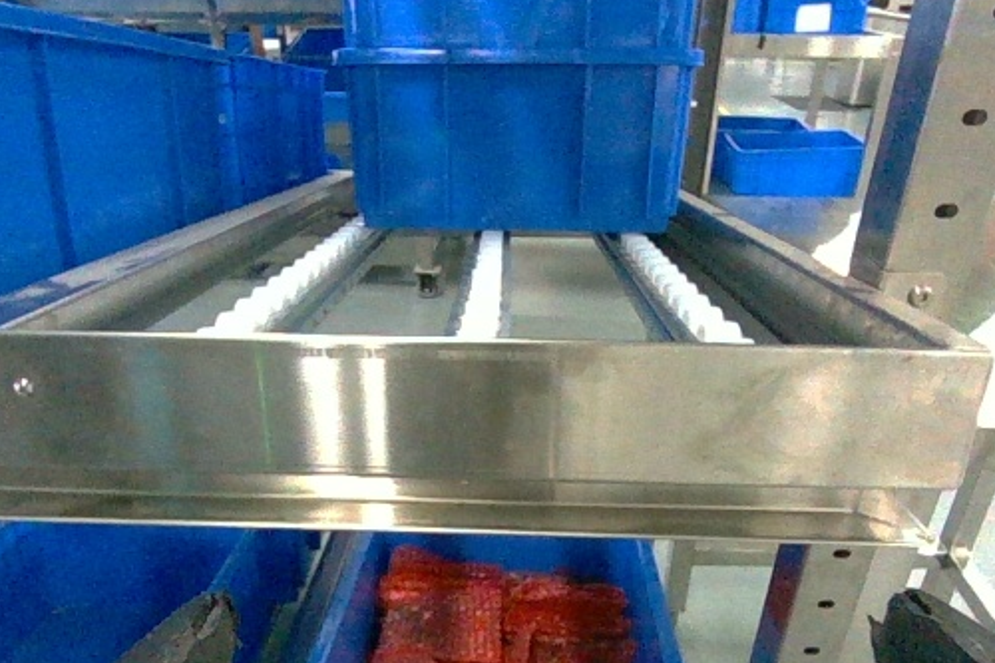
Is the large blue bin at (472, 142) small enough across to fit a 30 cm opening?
Yes.
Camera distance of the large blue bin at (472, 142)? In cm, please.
79.0 cm.
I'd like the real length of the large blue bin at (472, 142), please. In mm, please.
325 mm.
